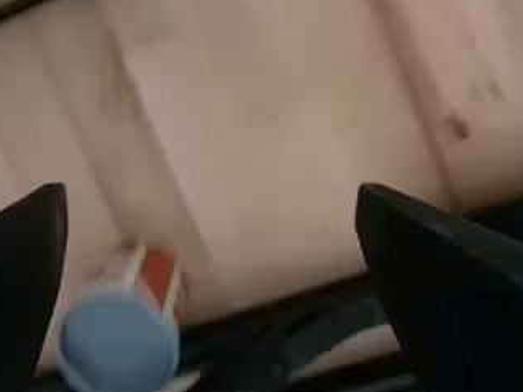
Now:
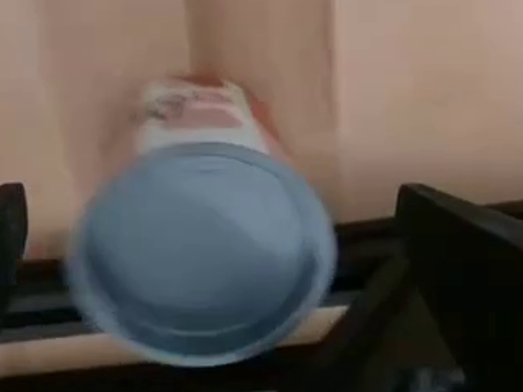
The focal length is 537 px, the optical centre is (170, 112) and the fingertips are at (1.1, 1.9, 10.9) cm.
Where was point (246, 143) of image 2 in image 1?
[125, 294]
